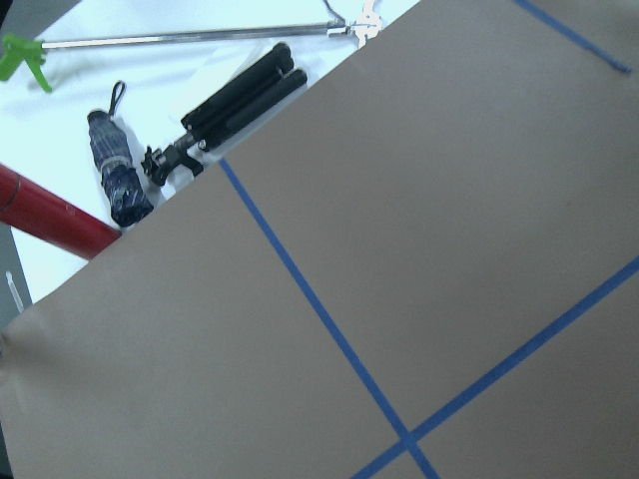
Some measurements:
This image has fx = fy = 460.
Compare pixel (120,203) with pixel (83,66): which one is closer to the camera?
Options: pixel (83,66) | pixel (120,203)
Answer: pixel (120,203)
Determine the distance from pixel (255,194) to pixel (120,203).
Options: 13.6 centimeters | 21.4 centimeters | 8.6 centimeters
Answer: 21.4 centimeters
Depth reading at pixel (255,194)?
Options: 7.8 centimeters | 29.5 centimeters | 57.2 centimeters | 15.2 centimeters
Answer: 57.2 centimeters
